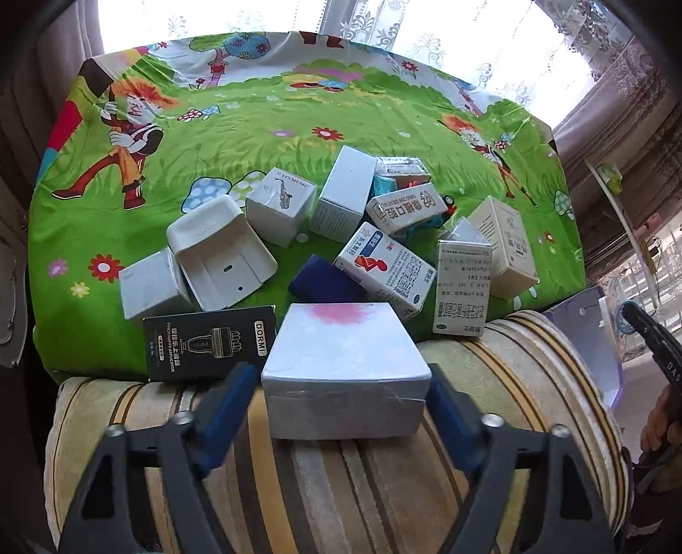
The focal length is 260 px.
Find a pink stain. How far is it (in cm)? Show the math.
Position in the image: (344, 314)
Edge pixels: (312, 314), (367, 314)
Apparent span = 367 - 312 = 55 px
Physical span ≈ 3.0 cm
Distance = focal length × physical span / apparent span = 260 × 3.0 / 55 = 14.2 cm
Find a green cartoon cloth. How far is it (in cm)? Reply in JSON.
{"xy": [162, 128], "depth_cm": 24.2}
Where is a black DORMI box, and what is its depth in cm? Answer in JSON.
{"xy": [188, 347], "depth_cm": 13.0}
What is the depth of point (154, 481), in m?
0.078
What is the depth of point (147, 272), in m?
0.143
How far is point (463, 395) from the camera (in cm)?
8.3
